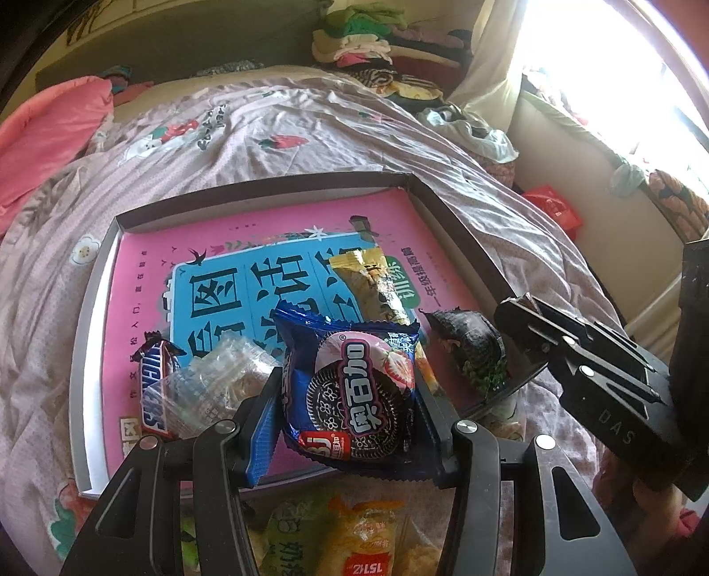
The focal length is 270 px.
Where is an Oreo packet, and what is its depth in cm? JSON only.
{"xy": [348, 391], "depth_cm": 9.5}
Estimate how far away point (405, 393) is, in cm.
9.4
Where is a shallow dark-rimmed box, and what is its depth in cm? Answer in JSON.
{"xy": [466, 254], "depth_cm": 21.8}
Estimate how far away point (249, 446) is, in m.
0.067
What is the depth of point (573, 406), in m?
0.081
